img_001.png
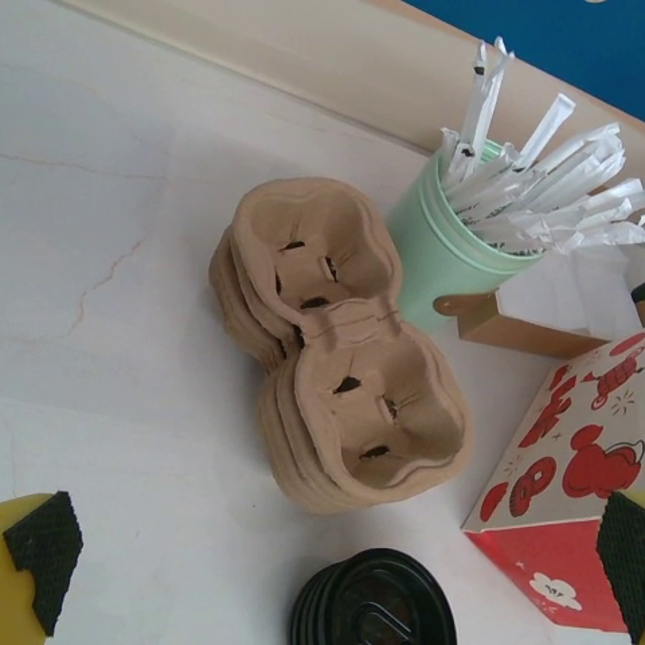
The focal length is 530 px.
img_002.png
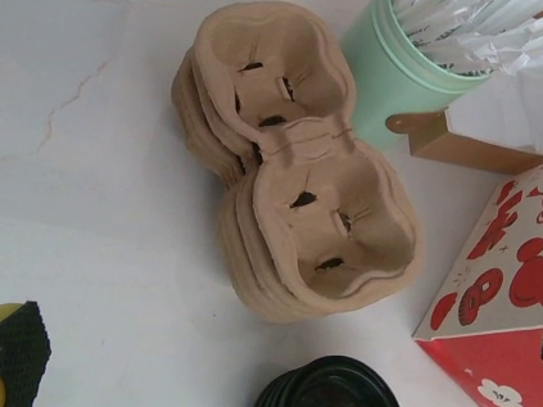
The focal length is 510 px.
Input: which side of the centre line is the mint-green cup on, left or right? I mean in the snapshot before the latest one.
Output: Right
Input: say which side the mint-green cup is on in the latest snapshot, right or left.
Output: Right
